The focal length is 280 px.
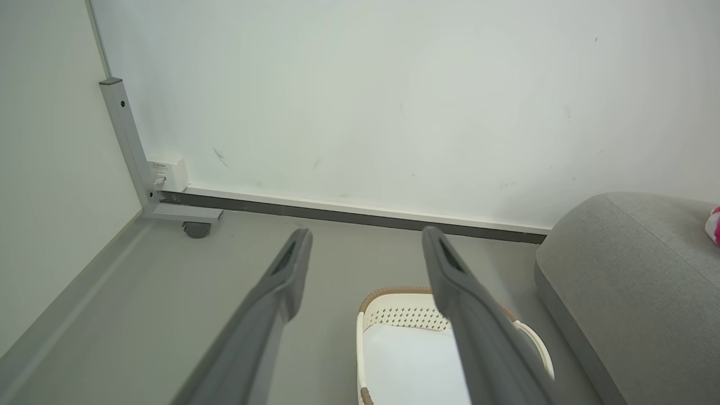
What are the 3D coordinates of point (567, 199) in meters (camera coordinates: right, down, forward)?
(0.655, -0.046, 0.859)

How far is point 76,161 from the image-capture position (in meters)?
0.477

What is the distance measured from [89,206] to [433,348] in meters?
0.732

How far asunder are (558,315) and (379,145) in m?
0.604

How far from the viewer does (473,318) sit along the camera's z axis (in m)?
0.071

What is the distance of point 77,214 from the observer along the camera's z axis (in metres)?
0.494

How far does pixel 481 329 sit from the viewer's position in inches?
2.67

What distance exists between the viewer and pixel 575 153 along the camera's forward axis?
0.765m

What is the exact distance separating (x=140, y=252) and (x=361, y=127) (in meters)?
0.647

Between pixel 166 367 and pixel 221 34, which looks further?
pixel 221 34

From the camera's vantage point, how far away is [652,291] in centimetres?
43.0

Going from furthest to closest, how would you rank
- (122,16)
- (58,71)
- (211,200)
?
(211,200) > (122,16) > (58,71)

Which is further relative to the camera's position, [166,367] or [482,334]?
[166,367]

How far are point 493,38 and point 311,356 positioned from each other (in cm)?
78.7

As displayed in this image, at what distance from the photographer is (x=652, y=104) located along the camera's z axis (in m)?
0.685

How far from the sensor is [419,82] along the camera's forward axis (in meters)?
0.660

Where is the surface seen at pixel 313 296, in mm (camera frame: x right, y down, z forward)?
(-114, 196, 653)

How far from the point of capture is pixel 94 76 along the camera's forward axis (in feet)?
1.624

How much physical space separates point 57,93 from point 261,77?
0.372m

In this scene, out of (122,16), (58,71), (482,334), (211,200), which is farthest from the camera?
(211,200)

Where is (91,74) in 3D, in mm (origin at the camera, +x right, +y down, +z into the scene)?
(-506, -263, 488)

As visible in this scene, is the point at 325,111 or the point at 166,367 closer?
the point at 166,367

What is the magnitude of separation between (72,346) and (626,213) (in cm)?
108.9
